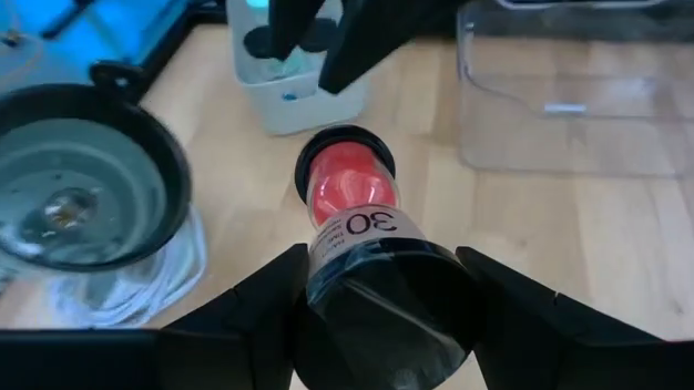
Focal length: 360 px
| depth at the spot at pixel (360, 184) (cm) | 14 |
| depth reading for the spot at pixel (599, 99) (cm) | 41 |
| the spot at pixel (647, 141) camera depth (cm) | 37 |
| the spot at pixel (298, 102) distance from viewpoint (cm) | 38 |
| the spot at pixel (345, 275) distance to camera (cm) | 8 |
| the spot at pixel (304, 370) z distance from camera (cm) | 8 |
